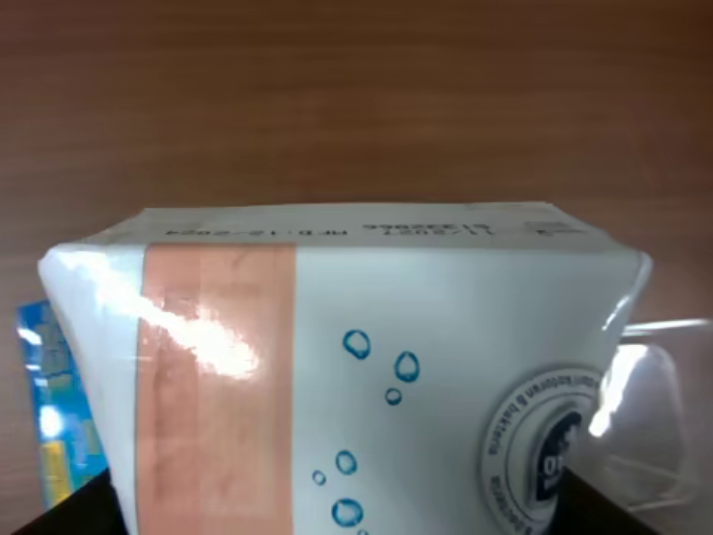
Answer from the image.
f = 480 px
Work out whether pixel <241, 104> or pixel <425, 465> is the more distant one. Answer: Pixel <241, 104> sits farther back.
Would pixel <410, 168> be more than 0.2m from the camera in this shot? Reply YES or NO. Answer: YES
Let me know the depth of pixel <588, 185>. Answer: Looks like 0.382m.
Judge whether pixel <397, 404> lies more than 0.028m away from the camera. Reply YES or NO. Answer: YES
